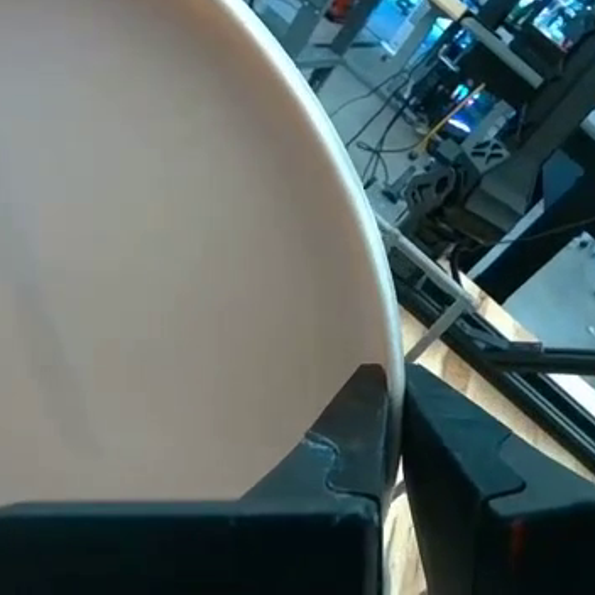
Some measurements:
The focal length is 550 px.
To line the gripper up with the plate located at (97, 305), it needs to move 7cm to the left.
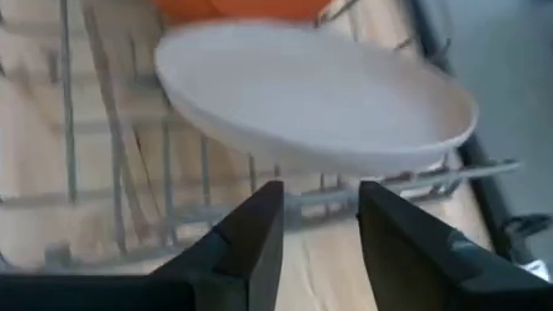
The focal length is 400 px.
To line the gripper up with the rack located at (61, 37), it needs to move 18cm to the left.
